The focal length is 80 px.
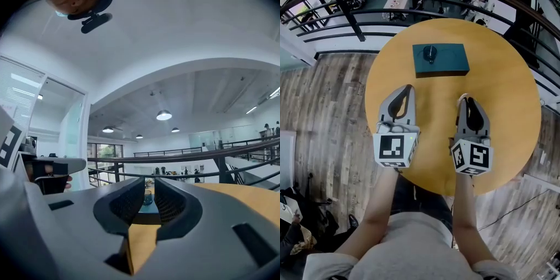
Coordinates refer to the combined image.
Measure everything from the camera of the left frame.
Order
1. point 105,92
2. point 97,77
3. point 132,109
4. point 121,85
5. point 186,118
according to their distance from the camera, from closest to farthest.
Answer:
point 121,85 < point 105,92 < point 97,77 < point 132,109 < point 186,118

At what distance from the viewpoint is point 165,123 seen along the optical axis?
5.933 m

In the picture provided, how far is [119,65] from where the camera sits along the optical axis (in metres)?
1.559

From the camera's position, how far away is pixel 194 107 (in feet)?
13.482

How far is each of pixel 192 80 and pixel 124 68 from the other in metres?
2.520

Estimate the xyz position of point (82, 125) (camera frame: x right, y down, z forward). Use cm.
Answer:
(-112.6, -27.4, 145.7)

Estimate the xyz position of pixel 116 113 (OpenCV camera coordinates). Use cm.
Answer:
(-135.6, -148.7, 462.7)

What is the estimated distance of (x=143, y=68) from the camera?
42.89 inches

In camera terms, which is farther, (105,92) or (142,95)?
(142,95)

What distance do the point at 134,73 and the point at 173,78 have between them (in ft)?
6.713

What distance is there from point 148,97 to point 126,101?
1.005 meters

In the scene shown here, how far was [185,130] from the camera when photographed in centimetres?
528.2

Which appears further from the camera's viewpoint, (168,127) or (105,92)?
(168,127)

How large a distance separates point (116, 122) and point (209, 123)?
6.381m

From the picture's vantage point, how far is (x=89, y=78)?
1576 mm

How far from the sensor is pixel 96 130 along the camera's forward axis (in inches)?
182.60

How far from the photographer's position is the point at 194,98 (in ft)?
10.859
